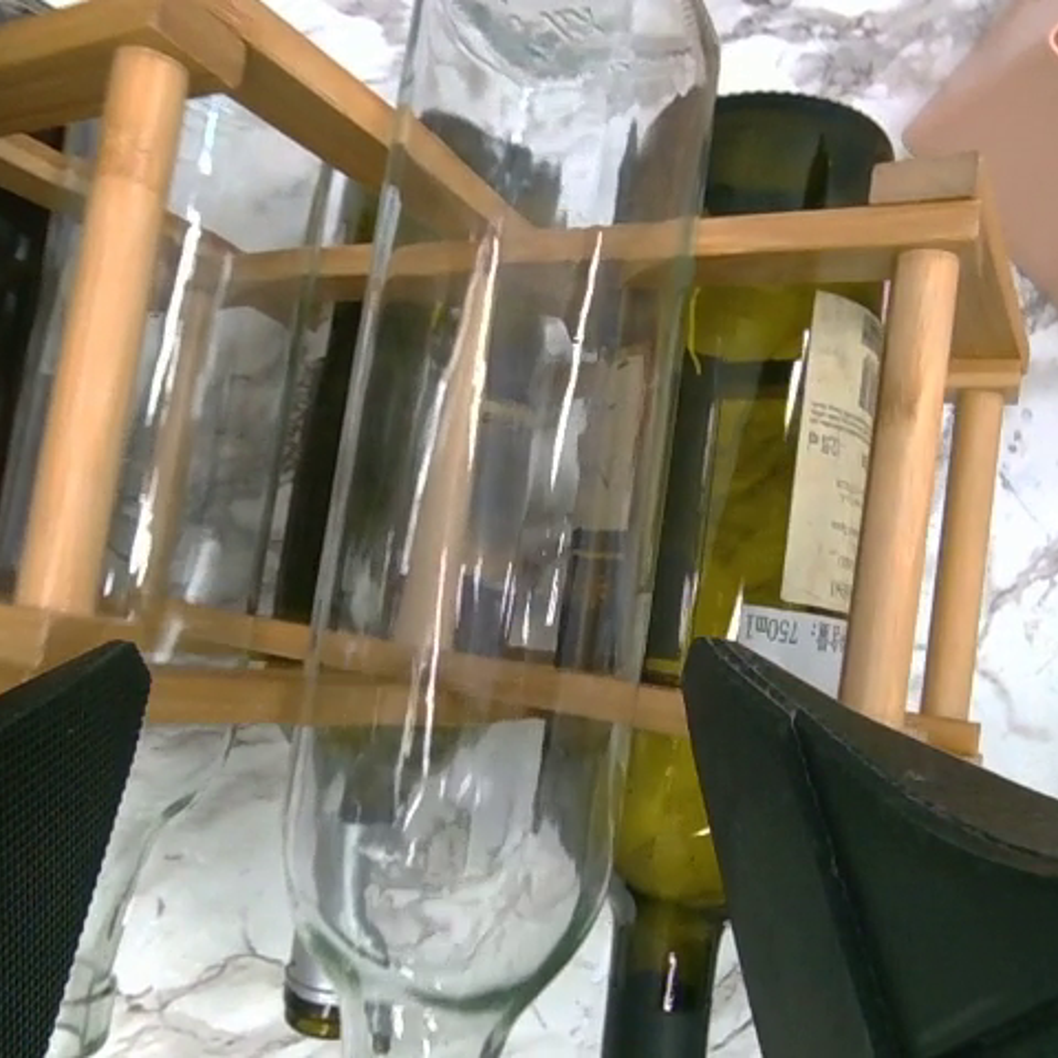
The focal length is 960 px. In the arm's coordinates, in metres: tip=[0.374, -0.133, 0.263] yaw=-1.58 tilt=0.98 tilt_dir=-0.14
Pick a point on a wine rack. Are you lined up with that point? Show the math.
Wine rack: at (109, 60)
Going straight down, the gripper lands at: (386, 656)
Offset right in the picture: about -0.051 m
Offset up in the picture: about 0.102 m
Picture right, in the arm's axes = (cos(yaw), sin(yaw)) = (cos(-1.58), sin(-1.58)) = (-0.009, -1.000)
Picture up, in the arm's axes = (-sin(yaw), cos(yaw)) = (1.000, -0.009)
Move = offset right * picture right + offset up * picture up = -0.051 * (-0.009, -1.000) + 0.102 * (1.000, -0.009) = (0.102, 0.050) m
Target = tip + move = (0.374, -0.133) + (0.102, 0.050) = (0.476, -0.083) m
Length of the move = sqrt(0.102^2 + 0.050^2) = 0.114 m
Lined up (within 0.02 m)? 0.114 >= 0.02, so no
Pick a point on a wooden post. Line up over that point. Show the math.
Wooden post: at (977, 402)
Going straight down, the gripper lands at: (386, 656)
Offset right in the picture: about 0.178 m
Offset up in the picture: about 0.071 m
Picture right, in the arm's axes = (cos(yaw), sin(yaw)) = (cos(-1.58), sin(-1.58)) = (-0.009, -1.000)
Picture up, in the arm's axes = (-sin(yaw), cos(yaw)) = (1.000, -0.009)
Move = offset right * picture right + offset up * picture up = 0.178 * (-0.009, -1.000) + 0.071 * (1.000, -0.009) = (0.069, -0.179) m
Target = tip + move = (0.374, -0.133) + (0.069, -0.179) = (0.443, -0.312) m
Length of the move = sqrt(0.069^2 + (-0.179)^2) = 0.192 m
Lined up to begin with (within 0.02 m)? 0.192 >= 0.02, so no
